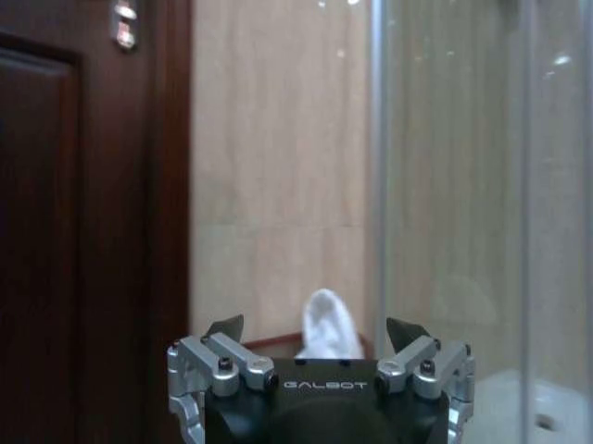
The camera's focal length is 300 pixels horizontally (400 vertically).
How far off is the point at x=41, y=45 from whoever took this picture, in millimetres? 496
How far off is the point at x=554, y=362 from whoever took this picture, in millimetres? 1080
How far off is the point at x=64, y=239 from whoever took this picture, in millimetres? 524
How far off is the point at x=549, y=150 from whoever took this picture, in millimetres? 1120
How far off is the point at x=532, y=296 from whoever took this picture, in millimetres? 1141
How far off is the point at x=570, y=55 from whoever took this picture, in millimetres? 1088
